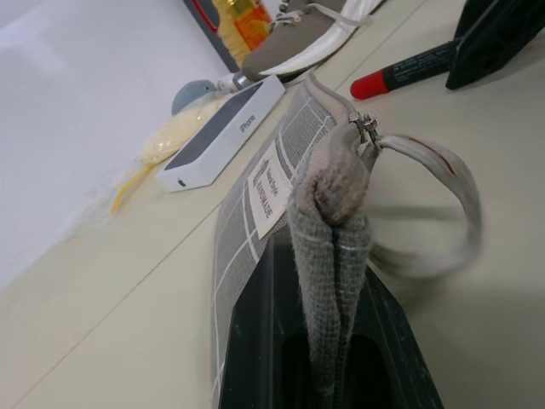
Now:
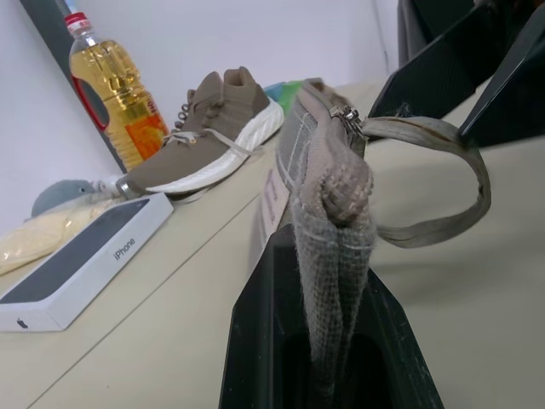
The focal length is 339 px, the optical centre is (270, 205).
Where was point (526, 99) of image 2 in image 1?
moved
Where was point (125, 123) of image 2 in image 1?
[234, 19]
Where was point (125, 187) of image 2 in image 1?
[241, 80]
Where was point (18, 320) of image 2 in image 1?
[178, 180]
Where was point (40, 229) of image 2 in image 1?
[180, 123]
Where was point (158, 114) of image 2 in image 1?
[262, 5]
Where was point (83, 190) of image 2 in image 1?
[207, 88]
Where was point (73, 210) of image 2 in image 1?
[202, 105]
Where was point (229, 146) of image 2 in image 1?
[334, 20]
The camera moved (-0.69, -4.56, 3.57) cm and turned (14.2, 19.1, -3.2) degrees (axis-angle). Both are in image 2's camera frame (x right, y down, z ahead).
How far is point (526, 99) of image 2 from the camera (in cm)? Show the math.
Match in image 1: it moved, so can't triangulate
Depth ≈ 8.4 cm
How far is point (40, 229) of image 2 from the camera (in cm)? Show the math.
Match in image 1: (180, 123)
Lens distortion: small
With the camera's turn undone = (180, 123) rotated by (-14.2, -19.1, 3.2) degrees = (50, 194)
Disparity in y = 194 − 229 = -35 px
Pixels from centre = 194 − 205 = -11 px
Depth = (focal length × move down − pixels from centre × move ahead) ÷ disparity = (339 × (-4.56) − (-11) × 3.57) ÷ (-35) = (-1545.84 − (-39.27)) ÷ (-35) = -1506.57 ÷ (-35) = 43.0 cm
